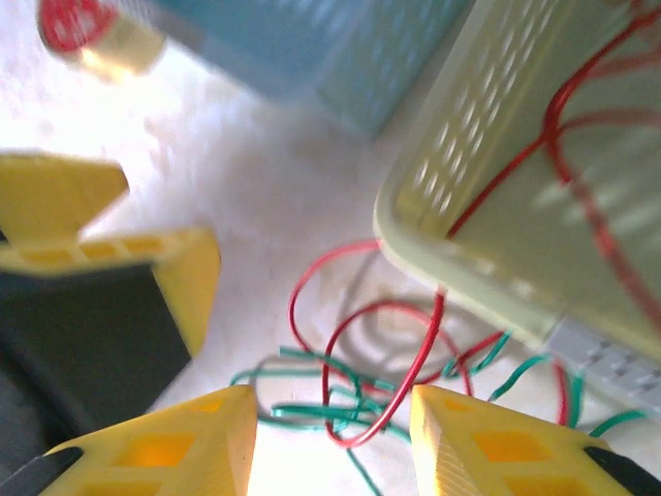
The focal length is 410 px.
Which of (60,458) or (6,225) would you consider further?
(6,225)

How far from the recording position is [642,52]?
0.177 meters

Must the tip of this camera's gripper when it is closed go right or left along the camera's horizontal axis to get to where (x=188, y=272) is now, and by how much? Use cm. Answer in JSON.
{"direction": "left", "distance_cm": 4.1}

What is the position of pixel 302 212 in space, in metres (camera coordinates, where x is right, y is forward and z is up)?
(-0.017, 0.241, 0.024)

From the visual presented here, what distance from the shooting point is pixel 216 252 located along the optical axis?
0.140m

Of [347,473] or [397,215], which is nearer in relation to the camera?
[397,215]

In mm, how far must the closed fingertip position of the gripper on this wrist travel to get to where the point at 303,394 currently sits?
145

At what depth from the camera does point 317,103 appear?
0.523 feet

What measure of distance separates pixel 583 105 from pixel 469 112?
0.240ft

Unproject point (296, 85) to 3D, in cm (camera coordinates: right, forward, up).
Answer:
(-1.3, 15.3, 6.3)

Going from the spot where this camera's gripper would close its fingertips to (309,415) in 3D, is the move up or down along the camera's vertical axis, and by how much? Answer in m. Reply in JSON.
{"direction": "down", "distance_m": 0.056}

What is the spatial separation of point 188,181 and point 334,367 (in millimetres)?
160

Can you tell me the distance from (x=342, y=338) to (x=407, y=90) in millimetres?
139

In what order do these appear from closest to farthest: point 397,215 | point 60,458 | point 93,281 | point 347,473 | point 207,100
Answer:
1. point 60,458
2. point 93,281
3. point 397,215
4. point 347,473
5. point 207,100

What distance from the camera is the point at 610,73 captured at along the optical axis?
18.1cm

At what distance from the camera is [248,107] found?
26.4 cm

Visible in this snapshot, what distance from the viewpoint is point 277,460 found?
0.766ft

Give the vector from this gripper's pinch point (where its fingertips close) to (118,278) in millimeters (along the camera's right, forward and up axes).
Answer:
(-52, 4, 29)

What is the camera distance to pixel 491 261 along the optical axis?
0.195m

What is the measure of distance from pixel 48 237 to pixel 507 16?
209 mm

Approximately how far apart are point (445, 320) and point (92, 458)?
17.0cm

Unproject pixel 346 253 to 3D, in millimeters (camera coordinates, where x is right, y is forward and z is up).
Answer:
(9, 227, -1)

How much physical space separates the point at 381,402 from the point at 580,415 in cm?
9.1

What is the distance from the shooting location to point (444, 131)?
0.142 m

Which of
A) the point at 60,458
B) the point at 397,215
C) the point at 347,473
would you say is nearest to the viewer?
the point at 60,458

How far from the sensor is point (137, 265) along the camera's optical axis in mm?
104

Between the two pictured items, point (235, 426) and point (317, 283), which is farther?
point (317, 283)
